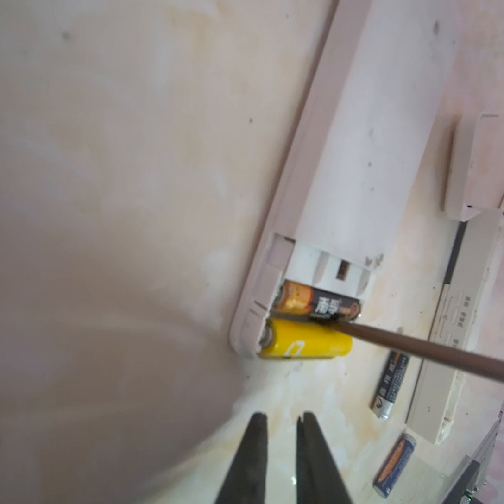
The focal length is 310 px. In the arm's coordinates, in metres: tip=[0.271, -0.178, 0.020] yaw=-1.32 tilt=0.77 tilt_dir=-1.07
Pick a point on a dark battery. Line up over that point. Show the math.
Dark battery: pixel (300, 299)
Where the gripper would land: (248, 405)
Offset right in the image ~ 0.010 m
Offset up in the image ~ 0.038 m
Image right, in the arm's axes = (cos(yaw), sin(yaw)) = (cos(-1.32), sin(-1.32)) = (0.248, -0.969)
Image up, in the arm's axes = (-sin(yaw), cos(yaw)) = (0.969, 0.248)
Move = offset right * image right + offset up * image up = 0.010 * (0.248, -0.969) + 0.038 * (0.969, 0.248) = (0.039, 0.000) m
Target = tip + move = (0.271, -0.178) + (0.039, 0.000) = (0.310, -0.178) m
Distance to move = sqrt(0.039**2 + 0.000**2) = 0.039 m
Lined up before moving (within 0.02 m)? 0.039 >= 0.02, so no
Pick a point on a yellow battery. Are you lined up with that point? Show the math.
Yellow battery: pixel (291, 339)
Where the gripper would land: (248, 405)
Offset right in the image ~ 0.007 m
Offset up in the image ~ 0.026 m
Image right, in the arm's axes = (cos(yaw), sin(yaw)) = (cos(-1.32), sin(-1.32)) = (0.248, -0.969)
Image up, in the arm's axes = (-sin(yaw), cos(yaw)) = (0.969, 0.248)
Move = offset right * image right + offset up * image up = 0.007 * (0.248, -0.969) + 0.026 * (0.969, 0.248) = (0.027, 0.000) m
Target = tip + move = (0.271, -0.178) + (0.027, 0.000) = (0.298, -0.178) m
Distance to move = sqrt(0.027**2 + 0.000**2) = 0.027 m
Lined up (within 0.02 m)? 0.027 >= 0.02, so no
